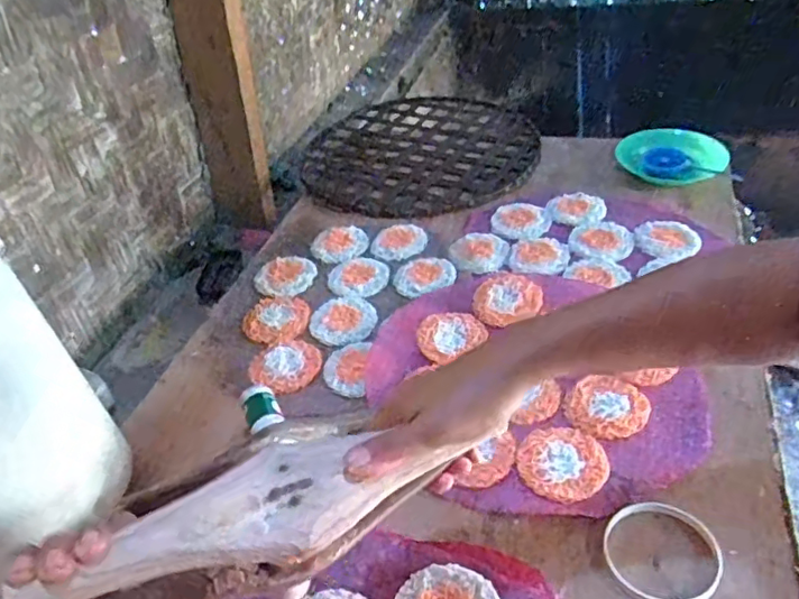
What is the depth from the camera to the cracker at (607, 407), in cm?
64.9
